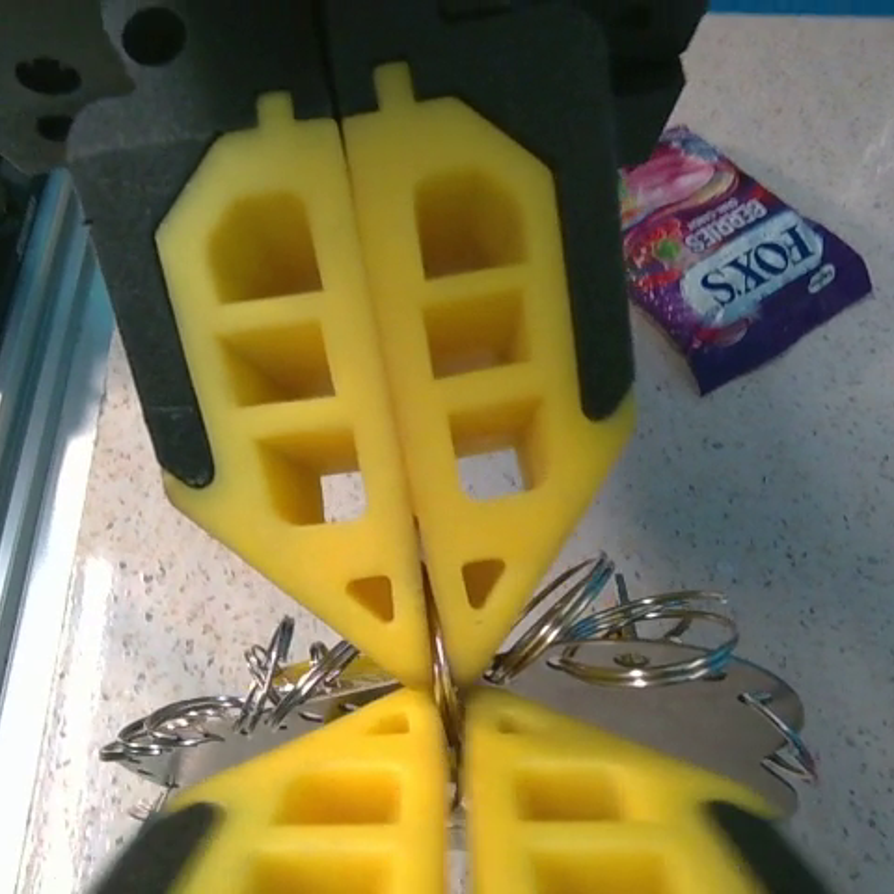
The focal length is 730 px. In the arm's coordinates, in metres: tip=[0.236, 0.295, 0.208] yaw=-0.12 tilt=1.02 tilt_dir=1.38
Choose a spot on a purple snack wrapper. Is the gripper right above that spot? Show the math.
Purple snack wrapper: pixel (731, 269)
Spot straight below the gripper: (398, 841)
Error right in the picture ≈ 0.164 m
Error up in the picture ≈ 0.261 m
Picture right, in the arm's axes = (cos(yaw), sin(yaw)) = (cos(-0.12), sin(-0.12)) = (0.993, -0.120)
Picture up, in the arm's axes = (-sin(yaw), cos(yaw)) = (0.120, 0.993)
Move = error right · picture right + error up · picture up = 0.164 · (0.993, -0.120) + 0.261 · (0.120, 0.993) = (0.194, 0.239) m
New position = tip + move = (0.236, 0.295) + (0.194, 0.239) = (0.430, 0.534) m
Length of the move = √(0.194² + 0.239²) = 0.308 m
Lined up (within 0.02 m)? 0.308 ≥ 0.02, so no
